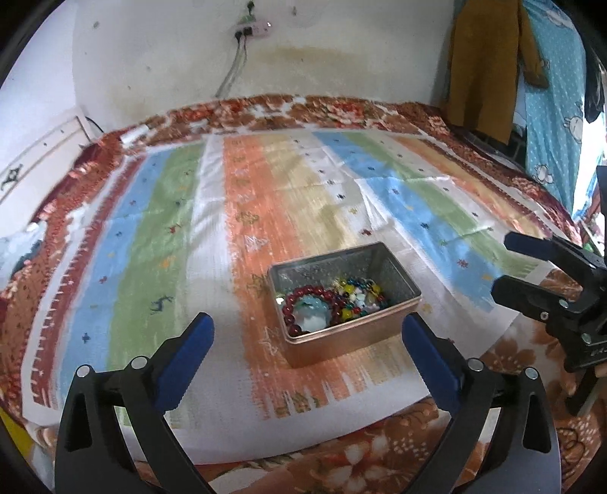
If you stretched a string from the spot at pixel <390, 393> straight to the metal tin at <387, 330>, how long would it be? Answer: 7.0 centimeters
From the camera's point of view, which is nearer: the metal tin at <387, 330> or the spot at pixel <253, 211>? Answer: the metal tin at <387, 330>
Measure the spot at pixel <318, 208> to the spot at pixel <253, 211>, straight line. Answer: 12.1 centimeters
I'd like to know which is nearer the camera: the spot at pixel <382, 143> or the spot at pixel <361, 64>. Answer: the spot at pixel <382, 143>
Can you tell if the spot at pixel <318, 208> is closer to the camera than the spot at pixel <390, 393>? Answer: no
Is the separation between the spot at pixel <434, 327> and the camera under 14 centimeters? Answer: no
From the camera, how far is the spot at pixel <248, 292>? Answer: 29.1 centimeters
